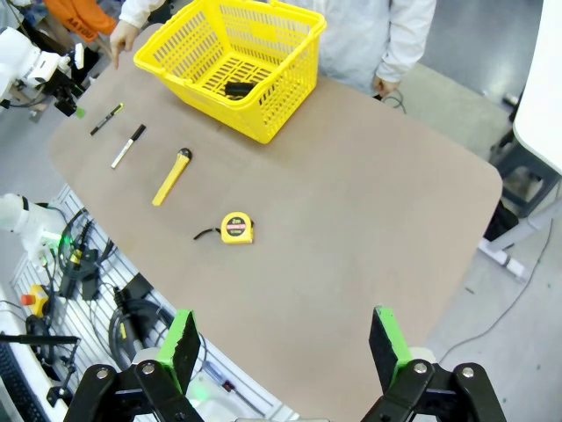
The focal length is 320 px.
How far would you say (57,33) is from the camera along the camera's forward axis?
6.239 ft

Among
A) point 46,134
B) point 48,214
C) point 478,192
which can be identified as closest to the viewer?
point 478,192

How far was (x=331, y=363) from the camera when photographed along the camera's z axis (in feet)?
1.637

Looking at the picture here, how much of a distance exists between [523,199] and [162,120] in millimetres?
1684

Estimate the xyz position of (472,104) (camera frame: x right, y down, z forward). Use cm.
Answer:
(114.3, -67.9, 158.5)

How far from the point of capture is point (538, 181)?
133.1cm

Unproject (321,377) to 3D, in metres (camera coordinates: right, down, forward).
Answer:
(0.069, 0.270, 0.495)

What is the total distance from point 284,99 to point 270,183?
166mm

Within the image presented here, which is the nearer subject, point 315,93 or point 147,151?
point 315,93

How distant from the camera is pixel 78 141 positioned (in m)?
0.814

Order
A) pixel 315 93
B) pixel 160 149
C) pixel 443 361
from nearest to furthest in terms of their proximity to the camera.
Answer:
pixel 315 93
pixel 160 149
pixel 443 361

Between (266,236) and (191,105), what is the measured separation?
38.5 cm

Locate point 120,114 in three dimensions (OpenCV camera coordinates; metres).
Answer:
(-0.455, -0.294, 0.800)

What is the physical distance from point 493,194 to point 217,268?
1.821 ft

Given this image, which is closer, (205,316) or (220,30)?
(205,316)

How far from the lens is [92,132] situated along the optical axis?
80.3cm

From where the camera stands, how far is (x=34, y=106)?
2.400 meters

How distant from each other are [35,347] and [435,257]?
116.7cm

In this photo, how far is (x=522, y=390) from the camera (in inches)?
42.16

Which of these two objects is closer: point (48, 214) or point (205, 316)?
point (205, 316)

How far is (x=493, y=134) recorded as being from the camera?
150.7 cm

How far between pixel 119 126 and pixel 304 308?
2.236 ft

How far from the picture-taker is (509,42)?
65.32 inches
